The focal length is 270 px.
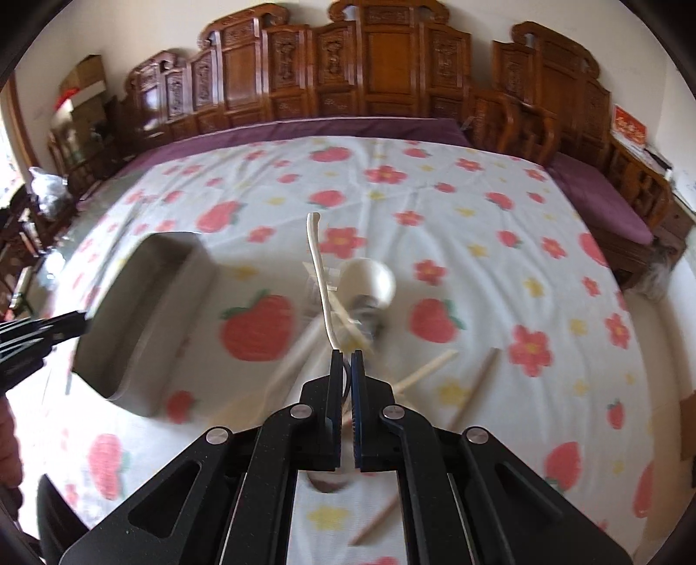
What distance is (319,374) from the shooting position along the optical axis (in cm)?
22.1

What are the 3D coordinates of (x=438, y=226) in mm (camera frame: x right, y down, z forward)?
(119, -87, 328)

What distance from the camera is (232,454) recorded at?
0.064 meters

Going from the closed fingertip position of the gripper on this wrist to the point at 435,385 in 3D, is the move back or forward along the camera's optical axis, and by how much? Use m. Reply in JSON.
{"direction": "forward", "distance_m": 0.078}

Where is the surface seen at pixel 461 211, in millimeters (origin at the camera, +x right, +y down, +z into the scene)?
(165, -118, 347)

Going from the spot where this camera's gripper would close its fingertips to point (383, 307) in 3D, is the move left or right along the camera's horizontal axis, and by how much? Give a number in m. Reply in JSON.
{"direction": "right", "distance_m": 0.034}

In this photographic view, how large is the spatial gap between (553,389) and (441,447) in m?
0.210

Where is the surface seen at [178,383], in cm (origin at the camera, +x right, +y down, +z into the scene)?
(-16.6, 9.0, 21.6)

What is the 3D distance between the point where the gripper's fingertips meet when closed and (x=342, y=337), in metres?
0.110

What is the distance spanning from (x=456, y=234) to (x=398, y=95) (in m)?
0.971

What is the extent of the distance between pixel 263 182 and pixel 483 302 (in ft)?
1.298

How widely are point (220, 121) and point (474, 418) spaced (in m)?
1.544

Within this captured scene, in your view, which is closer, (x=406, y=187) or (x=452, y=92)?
(x=406, y=187)

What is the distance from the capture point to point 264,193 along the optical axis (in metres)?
0.404

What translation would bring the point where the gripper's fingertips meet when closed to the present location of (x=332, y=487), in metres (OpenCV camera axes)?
(-0.010, 0.096, 0.019)

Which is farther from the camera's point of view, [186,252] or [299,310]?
[186,252]

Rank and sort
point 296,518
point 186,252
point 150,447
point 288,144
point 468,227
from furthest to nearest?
point 288,144 → point 468,227 → point 186,252 → point 150,447 → point 296,518

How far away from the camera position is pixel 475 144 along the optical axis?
757mm

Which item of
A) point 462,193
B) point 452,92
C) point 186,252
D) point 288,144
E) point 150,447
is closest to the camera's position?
point 150,447

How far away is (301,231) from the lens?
33.4cm

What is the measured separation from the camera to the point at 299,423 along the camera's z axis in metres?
0.073

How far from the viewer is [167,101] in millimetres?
992

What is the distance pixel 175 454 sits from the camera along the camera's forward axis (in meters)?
0.172

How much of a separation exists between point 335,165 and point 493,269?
32.4 centimetres

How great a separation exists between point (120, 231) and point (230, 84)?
1065mm

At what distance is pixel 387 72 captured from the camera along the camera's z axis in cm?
84.0

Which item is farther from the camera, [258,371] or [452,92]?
[452,92]
